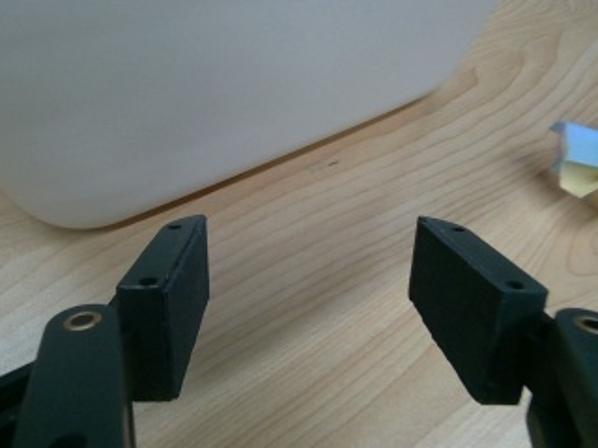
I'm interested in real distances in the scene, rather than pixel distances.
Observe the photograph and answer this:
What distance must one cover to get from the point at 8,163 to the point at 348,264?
0.14 meters

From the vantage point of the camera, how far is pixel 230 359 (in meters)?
0.15

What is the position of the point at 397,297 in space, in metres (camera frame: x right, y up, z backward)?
(0.042, -0.032, -0.178)

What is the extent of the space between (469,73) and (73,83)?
0.814 feet

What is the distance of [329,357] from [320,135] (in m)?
0.11

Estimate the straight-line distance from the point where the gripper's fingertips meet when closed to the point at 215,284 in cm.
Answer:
6.7

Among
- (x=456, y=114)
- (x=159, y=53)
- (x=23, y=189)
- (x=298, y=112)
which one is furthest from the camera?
(x=456, y=114)

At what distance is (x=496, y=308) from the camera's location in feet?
0.24

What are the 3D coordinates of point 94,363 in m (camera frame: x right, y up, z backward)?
(-0.030, -0.020, -0.057)

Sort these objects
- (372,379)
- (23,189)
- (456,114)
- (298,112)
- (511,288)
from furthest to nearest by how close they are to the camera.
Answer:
(456,114), (298,112), (372,379), (23,189), (511,288)

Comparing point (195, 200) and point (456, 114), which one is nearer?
point (195, 200)

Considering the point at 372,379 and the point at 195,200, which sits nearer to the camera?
the point at 372,379

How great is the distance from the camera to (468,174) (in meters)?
0.23

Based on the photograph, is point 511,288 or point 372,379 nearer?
point 511,288

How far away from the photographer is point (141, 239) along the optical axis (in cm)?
17.2

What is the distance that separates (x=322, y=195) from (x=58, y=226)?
0.395 ft

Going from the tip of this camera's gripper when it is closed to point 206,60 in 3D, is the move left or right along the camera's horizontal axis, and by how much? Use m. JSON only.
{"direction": "left", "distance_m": 0.031}

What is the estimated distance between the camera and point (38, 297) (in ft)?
0.49

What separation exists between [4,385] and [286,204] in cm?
14.4

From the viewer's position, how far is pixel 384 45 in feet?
0.58

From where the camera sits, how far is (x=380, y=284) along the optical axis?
18.0cm

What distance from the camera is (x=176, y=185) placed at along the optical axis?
0.564 ft

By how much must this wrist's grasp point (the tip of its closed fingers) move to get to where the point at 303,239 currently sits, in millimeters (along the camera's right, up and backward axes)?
(0, 0, -72)

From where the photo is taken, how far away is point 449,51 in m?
0.21

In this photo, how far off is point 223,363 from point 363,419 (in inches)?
2.18

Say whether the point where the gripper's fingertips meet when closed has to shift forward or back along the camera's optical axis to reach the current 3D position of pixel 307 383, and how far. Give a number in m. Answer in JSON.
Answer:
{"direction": "forward", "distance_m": 0.039}

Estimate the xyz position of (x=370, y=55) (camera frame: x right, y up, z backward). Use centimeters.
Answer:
(3.1, 7.3, -17.6)
